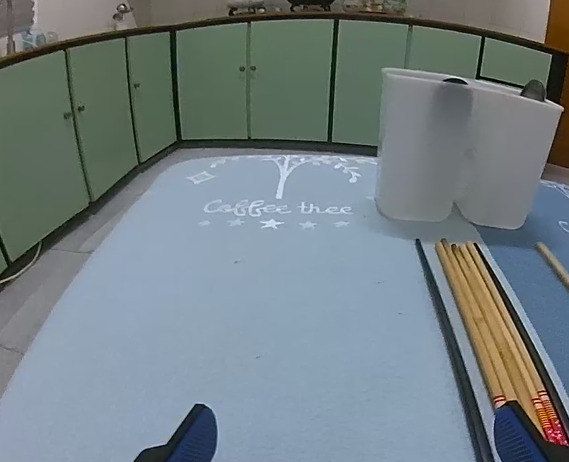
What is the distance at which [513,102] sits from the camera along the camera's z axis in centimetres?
24.9

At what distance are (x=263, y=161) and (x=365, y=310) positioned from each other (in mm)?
265

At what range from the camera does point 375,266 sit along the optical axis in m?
0.260

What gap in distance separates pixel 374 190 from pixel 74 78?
4.985 ft

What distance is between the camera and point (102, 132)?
63.52 inches

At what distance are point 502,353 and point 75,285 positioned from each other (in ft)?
0.951

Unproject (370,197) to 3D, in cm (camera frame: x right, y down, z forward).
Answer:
(8.0, -3.3, 36.0)

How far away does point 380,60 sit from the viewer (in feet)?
5.938

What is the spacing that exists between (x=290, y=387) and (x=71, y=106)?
63.87 inches

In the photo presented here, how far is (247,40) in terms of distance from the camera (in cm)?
193.9

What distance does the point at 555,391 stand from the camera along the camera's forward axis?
0.492ft

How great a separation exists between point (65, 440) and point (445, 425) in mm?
186

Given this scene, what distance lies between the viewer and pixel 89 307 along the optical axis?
0.775ft

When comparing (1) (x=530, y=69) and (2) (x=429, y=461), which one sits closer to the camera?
(2) (x=429, y=461)

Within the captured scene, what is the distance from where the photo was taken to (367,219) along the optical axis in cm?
32.0

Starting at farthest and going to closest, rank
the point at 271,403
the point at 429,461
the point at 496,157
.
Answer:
the point at 496,157 → the point at 271,403 → the point at 429,461

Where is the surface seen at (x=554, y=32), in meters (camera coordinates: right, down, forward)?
(1.607, -1.393, 1.805)

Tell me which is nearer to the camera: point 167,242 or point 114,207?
point 167,242

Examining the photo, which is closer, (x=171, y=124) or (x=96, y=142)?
(x=96, y=142)

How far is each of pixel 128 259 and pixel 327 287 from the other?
15.6cm

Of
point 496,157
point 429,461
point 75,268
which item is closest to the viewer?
point 429,461

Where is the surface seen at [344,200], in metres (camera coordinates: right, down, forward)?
(0.055, -0.029, 0.354)

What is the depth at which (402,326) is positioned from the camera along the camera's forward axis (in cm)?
20.8
